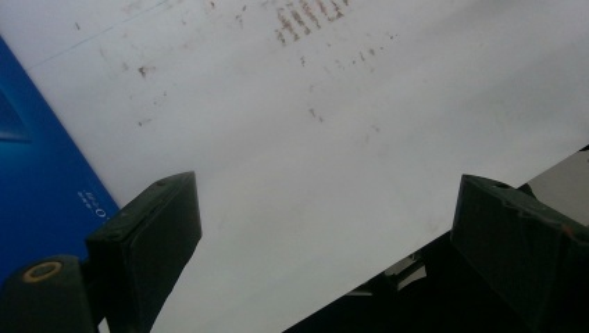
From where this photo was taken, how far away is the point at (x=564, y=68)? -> Around 0.292 m
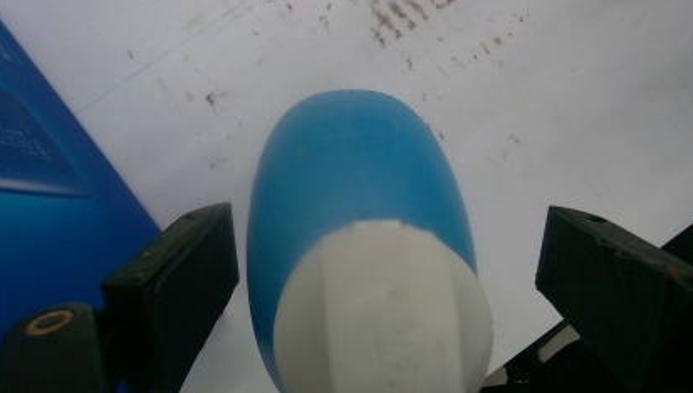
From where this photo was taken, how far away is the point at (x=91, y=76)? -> Around 0.231 m
